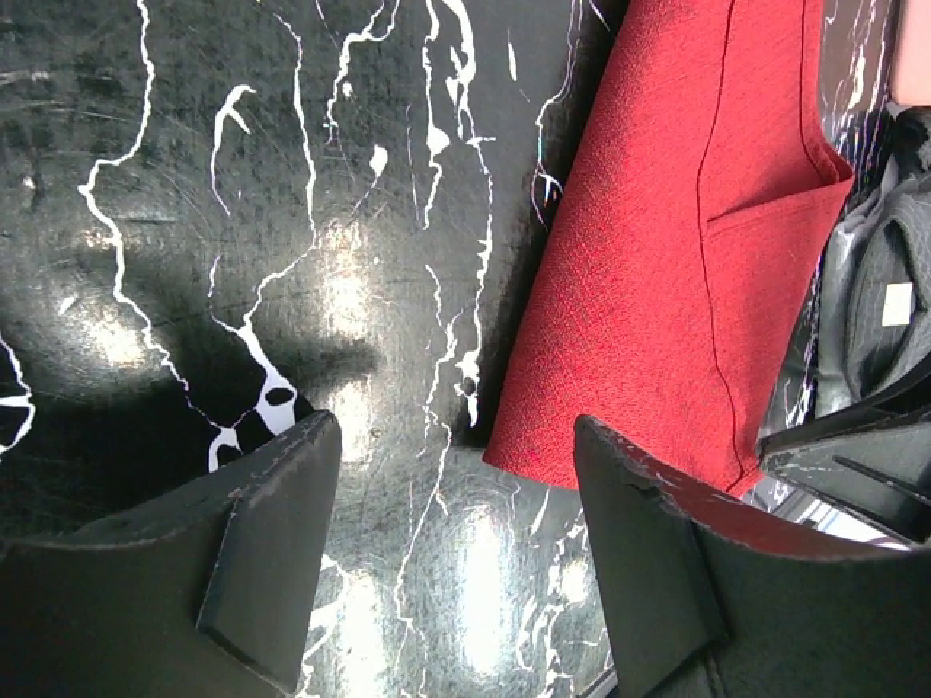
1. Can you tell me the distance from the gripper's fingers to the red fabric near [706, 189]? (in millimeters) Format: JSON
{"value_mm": 183}
